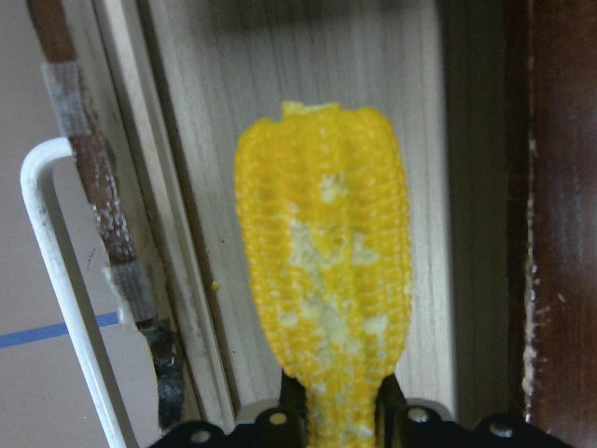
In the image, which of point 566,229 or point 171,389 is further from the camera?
point 171,389

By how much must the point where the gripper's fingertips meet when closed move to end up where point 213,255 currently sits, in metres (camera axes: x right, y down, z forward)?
(-0.058, -0.042, 0.064)

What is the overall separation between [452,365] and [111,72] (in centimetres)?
23.6

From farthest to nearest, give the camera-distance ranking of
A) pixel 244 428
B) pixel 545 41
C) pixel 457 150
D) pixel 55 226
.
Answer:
pixel 457 150
pixel 55 226
pixel 545 41
pixel 244 428

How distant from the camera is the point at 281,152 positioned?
0.380 ft

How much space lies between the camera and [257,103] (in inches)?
8.24

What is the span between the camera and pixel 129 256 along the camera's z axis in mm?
137

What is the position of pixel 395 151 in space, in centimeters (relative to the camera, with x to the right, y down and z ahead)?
(2.7, -2.1, 12.2)

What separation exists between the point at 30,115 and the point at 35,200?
162mm

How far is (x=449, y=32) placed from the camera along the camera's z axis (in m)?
0.206

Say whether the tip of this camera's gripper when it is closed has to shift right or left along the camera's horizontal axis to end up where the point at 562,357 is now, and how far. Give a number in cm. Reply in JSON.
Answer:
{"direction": "right", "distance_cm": 8.4}

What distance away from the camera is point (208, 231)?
0.221 metres

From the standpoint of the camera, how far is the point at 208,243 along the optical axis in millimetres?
222

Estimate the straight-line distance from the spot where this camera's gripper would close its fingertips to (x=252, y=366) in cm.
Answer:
9.8

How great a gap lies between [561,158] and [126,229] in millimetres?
139

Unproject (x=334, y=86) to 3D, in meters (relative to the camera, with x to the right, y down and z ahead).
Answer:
(0.016, -0.068, 0.212)

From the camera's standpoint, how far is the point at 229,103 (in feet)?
0.681

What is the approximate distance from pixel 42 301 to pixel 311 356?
0.274m

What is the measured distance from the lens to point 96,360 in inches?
7.38

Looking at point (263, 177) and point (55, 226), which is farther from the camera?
point (55, 226)

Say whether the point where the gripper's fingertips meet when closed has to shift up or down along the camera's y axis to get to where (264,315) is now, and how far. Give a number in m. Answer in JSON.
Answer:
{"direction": "up", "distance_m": 0.030}

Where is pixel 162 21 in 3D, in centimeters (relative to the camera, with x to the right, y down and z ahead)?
(-6.2, -9.2, 19.3)

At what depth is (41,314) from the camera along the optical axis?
0.321 meters

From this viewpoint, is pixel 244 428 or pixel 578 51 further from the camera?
pixel 578 51

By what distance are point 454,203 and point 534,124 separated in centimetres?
9.9

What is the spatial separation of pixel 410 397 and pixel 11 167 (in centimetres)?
30.2

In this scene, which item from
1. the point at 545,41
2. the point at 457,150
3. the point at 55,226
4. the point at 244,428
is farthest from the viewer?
the point at 457,150
